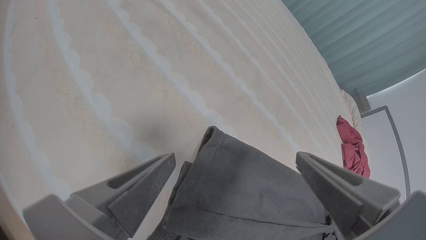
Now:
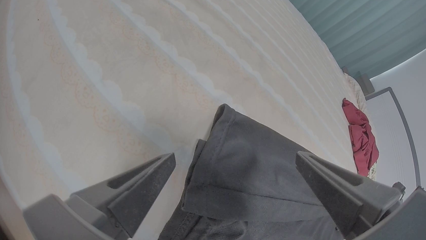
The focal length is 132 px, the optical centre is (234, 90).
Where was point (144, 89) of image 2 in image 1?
[134, 105]
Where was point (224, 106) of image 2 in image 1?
[213, 128]
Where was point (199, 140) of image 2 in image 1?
[185, 162]
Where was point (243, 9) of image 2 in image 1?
[244, 22]
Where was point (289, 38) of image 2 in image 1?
[289, 54]
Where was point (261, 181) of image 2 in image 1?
[245, 203]
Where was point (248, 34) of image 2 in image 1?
[247, 50]
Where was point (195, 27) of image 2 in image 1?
[192, 41]
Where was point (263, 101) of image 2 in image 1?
[255, 121]
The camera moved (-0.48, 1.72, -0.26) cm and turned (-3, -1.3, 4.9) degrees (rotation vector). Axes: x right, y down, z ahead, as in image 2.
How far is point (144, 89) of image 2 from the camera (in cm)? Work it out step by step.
In image 1: (134, 105)
Lens distortion: too large to triangulate
Depth ~ 10.9 cm
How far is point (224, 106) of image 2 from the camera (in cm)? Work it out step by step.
In image 1: (213, 128)
Lens distortion: small
With the camera's turn undone = (213, 128) rotated by (3, 1.3, -4.9) degrees = (219, 122)
Parallax in y = 122 - 106 = 16 px
Pixels from centre = 122 - 90 = 32 px
Depth = (focal length * move down - pixels from centre * move ahead) / parallax = (132 * 1.72 - 32 * (-0.26)) / 16 = (227.04 - (-8.32)) / 16 = 235.36 / 16 = 14.7 cm
